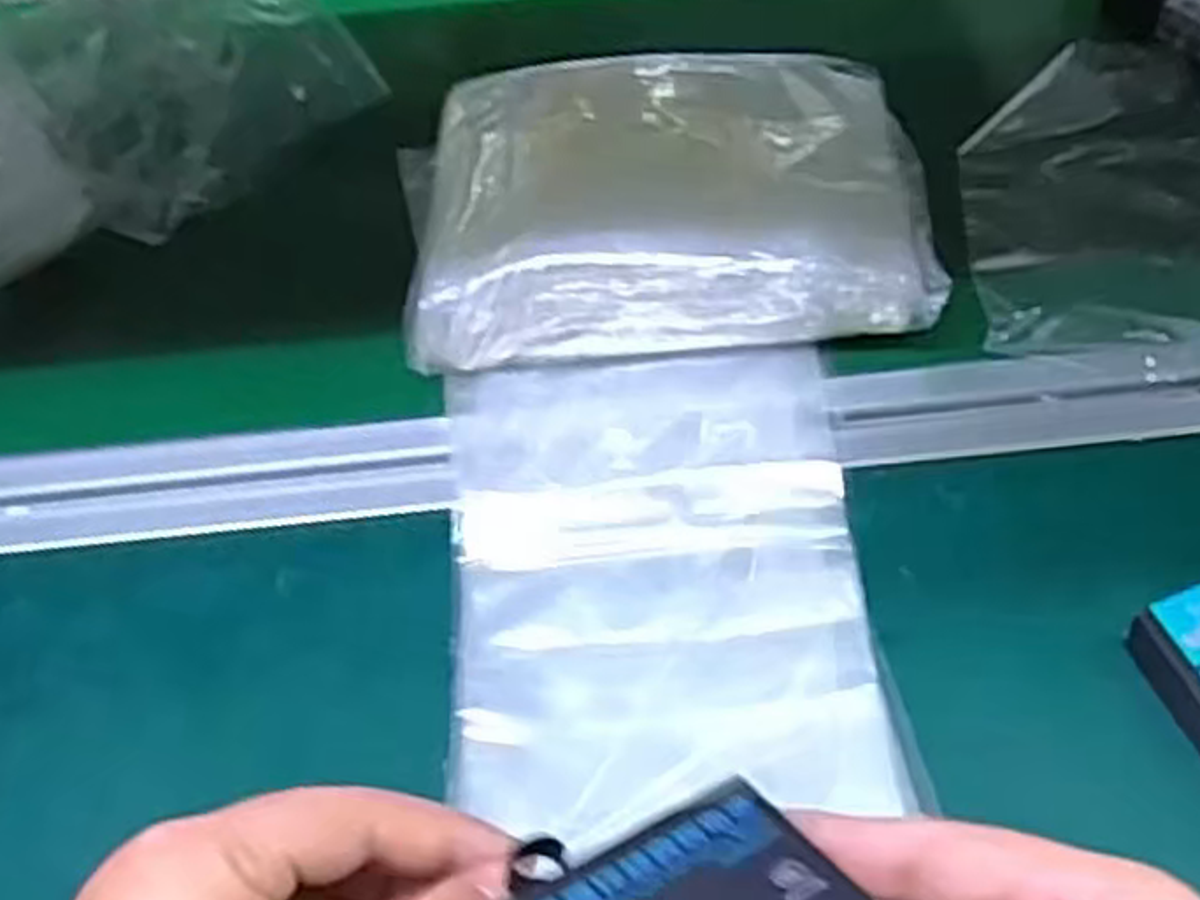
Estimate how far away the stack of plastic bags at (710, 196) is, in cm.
44.9
